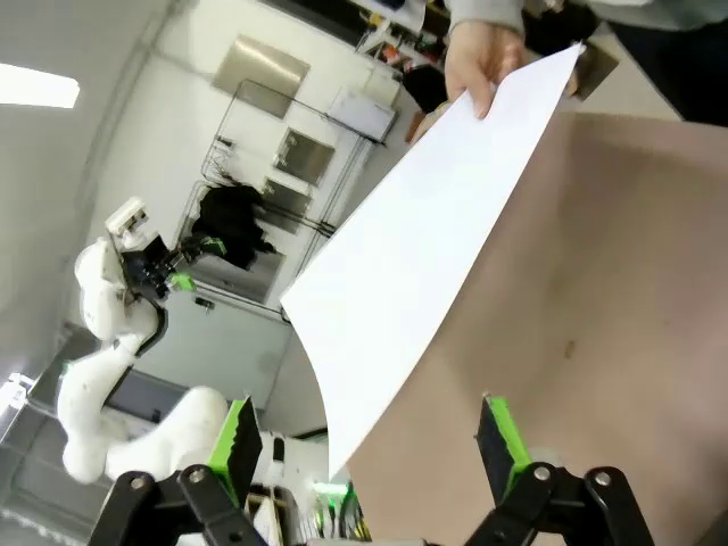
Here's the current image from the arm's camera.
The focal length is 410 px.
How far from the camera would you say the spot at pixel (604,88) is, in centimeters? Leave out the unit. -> 140.9
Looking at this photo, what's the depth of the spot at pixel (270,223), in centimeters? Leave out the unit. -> 424.4
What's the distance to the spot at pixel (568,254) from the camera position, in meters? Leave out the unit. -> 0.370
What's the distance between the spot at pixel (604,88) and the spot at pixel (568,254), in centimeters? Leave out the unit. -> 155.6
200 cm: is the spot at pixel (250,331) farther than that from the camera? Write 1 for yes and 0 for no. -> 1
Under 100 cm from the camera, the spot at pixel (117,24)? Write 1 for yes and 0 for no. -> 0
